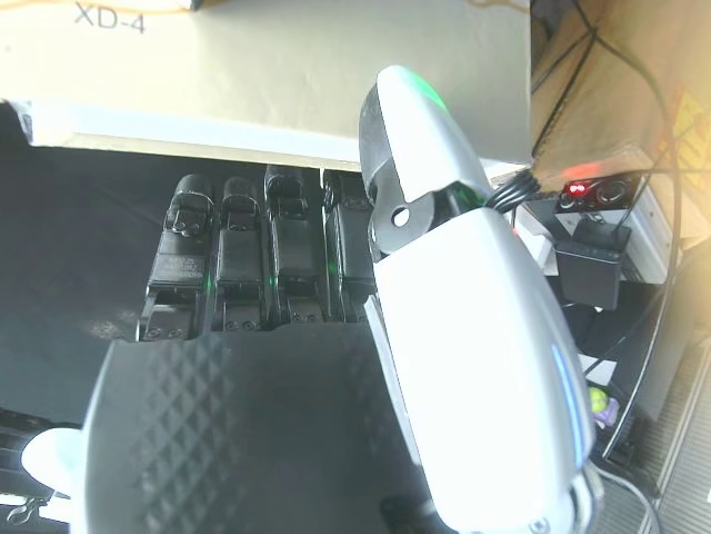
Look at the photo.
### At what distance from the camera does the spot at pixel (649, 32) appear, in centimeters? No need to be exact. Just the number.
40

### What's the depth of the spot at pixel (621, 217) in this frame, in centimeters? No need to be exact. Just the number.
37

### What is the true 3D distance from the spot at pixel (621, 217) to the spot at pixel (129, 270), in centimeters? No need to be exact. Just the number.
64

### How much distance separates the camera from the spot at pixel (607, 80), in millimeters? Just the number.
418

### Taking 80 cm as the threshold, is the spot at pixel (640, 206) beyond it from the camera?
no

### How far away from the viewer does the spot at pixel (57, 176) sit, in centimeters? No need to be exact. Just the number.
47

